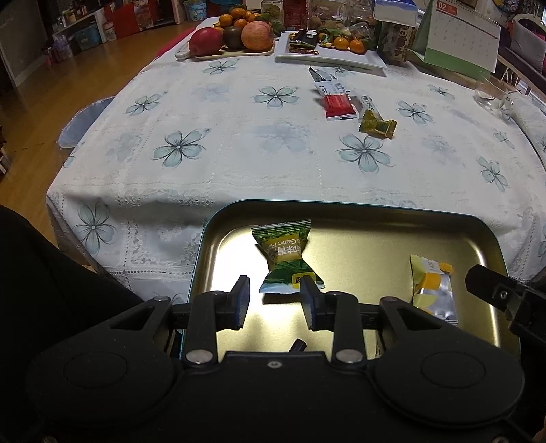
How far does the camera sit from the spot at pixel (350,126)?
About 34.2 centimetres.
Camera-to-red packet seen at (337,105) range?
About 34.5 centimetres.
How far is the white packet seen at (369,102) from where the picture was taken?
About 34.5 centimetres.
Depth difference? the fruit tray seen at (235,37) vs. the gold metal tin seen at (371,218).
About 24.1 centimetres.
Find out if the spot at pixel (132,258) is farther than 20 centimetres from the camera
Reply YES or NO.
YES.
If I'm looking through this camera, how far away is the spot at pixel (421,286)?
About 19.7 centimetres.
